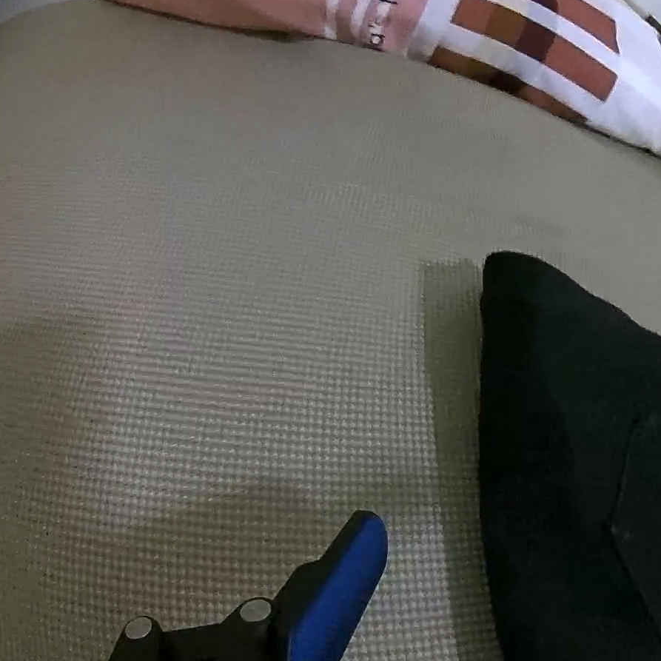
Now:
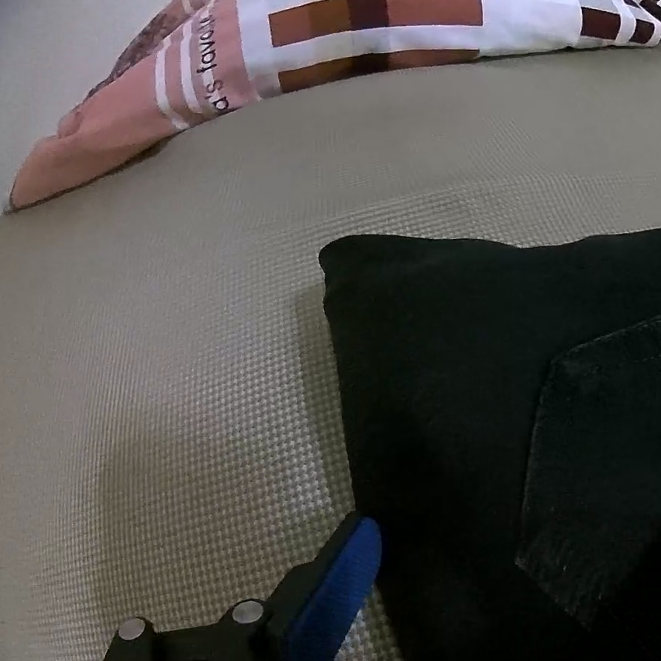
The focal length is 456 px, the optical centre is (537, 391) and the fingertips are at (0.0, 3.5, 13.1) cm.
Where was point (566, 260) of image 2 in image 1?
[660, 347]
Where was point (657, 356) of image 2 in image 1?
out of view
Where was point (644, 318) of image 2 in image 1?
out of view
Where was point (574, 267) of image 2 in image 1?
out of view
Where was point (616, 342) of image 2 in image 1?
out of view
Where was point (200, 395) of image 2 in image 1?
[324, 326]
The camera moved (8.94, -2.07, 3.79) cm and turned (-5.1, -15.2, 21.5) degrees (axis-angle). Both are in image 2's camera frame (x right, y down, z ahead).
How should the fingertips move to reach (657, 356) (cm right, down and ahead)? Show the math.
Same point in image 1: out of view, so can't triangulate
Depth: about 13.6 cm
Right of the camera = (x - centre x) * depth / focal length = (657 - 537) * 13.6 / 456 = 3.6 cm
Down from the camera = (y - centre y) * depth / focal length = (356 - 391) * 13.6 / 456 = -1.0 cm
Offset = (right, down, depth) - fingertips = (3.6, -1.0, 13.6) - (0.0, 3.5, 13.1) = (3.6, -4.5, 0.5) cm
Would closing now pinch that exact spot? no
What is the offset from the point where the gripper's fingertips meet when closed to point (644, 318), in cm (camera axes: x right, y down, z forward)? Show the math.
Same point in image 1: out of view, so can't triangulate
Depth: about 14.1 cm
Right of the camera = (x - centre x) * depth / focal length = (644 - 537) * 14.1 / 456 = 3.3 cm
Down from the camera = (y - centre y) * depth / focal length = (318 - 391) * 14.1 / 456 = -2.3 cm
Offset = (right, down, depth) - fingertips = (3.3, -2.3, 14.1) - (0.0, 3.5, 13.1) = (3.3, -5.8, 1.0) cm
Would closing now pinch that exact spot? no
